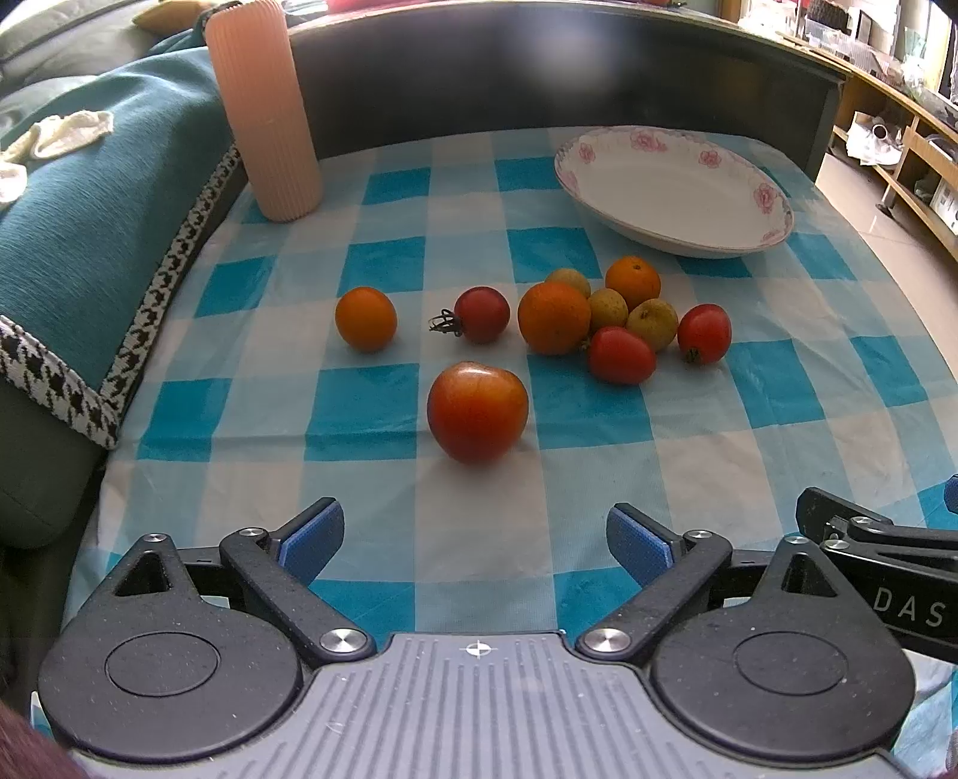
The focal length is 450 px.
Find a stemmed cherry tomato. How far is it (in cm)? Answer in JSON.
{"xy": [480, 314], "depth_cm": 22.3}
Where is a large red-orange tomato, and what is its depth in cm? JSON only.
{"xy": [478, 411], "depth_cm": 17.5}
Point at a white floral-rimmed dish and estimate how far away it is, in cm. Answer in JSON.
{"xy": [674, 190], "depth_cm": 30.3}
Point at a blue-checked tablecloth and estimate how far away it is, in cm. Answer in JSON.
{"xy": [372, 420], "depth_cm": 21.4}
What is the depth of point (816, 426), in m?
0.19
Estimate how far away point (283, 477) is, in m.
0.20
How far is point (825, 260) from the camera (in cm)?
26.2
